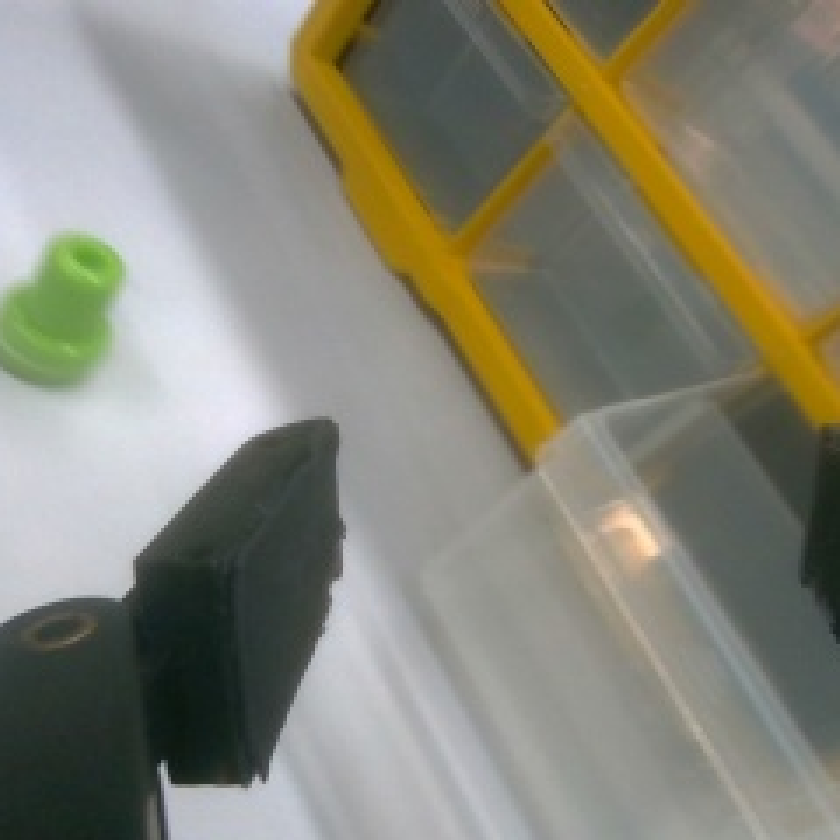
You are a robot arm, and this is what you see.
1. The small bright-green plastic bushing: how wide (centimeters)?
2.5 centimeters.
